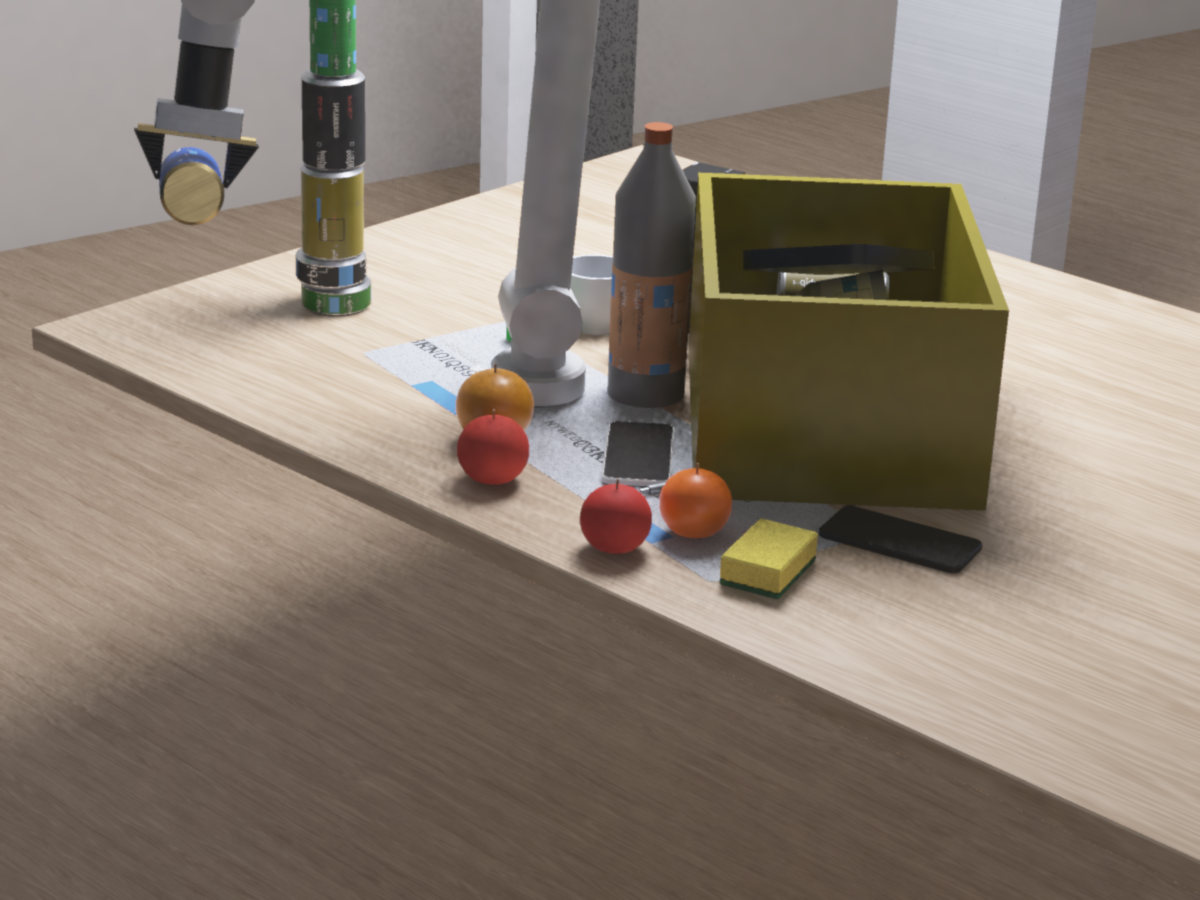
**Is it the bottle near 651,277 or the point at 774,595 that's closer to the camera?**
point at 774,595

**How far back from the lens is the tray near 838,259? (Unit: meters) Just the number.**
2.40

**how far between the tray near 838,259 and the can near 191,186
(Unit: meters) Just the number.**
0.67

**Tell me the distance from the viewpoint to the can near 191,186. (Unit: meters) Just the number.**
2.43

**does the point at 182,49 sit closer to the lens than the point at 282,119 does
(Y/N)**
Y.

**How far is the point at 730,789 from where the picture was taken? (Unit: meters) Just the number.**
3.03

